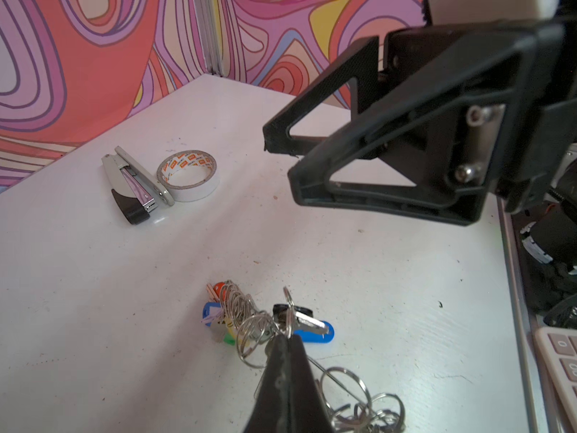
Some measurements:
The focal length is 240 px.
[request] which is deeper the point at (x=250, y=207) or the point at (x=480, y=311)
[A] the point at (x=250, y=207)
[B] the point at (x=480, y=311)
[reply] A
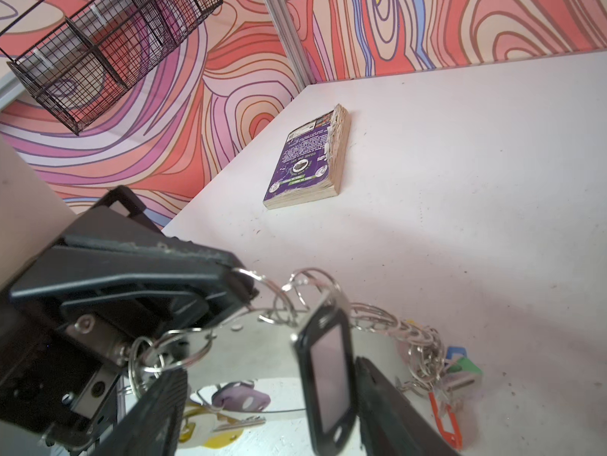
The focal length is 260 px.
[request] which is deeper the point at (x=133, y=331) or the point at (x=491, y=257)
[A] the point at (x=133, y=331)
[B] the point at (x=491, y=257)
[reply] B
